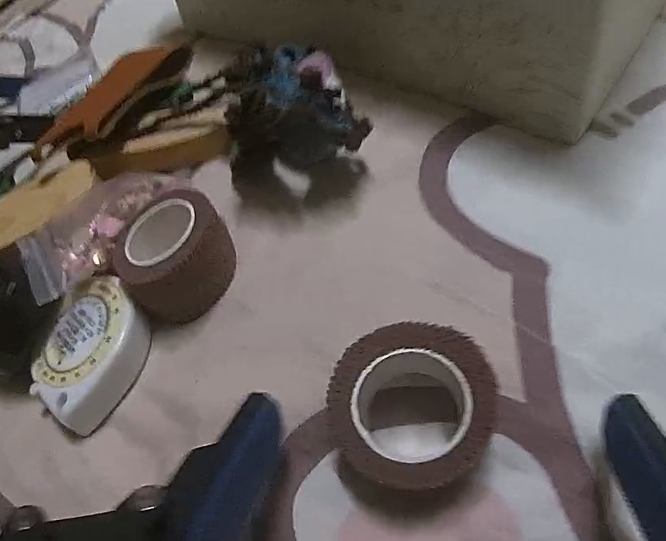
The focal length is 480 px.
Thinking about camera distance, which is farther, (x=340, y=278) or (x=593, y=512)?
(x=340, y=278)

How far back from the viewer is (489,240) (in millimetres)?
162

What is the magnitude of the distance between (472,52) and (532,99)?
33 mm

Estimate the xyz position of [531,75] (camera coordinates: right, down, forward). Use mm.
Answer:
(79, -82, 175)

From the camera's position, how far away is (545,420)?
0.123m

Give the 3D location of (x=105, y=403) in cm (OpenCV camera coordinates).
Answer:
(-7.9, 4.4, 14.6)

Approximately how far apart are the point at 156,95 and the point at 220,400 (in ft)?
0.573

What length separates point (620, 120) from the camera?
0.192 metres

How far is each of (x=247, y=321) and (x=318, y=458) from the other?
0.173 feet

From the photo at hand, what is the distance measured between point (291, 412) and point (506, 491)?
0.216 ft

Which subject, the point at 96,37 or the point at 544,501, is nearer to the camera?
the point at 544,501

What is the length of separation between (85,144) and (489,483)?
9.45 inches

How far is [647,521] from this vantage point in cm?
6.9

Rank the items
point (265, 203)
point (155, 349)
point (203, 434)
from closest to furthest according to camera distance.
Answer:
point (203, 434) → point (155, 349) → point (265, 203)

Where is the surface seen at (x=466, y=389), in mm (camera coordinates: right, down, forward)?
(33, 30, 115)

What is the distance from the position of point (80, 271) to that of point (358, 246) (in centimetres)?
10.4

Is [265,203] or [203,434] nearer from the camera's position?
[203,434]

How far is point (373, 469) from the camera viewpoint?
0.363ft

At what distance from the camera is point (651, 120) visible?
0.189 meters

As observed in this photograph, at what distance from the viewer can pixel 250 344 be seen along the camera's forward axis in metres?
0.155

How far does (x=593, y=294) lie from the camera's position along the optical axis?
5.56 inches

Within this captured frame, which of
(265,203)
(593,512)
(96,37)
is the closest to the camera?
(593,512)

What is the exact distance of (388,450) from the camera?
0.128 m
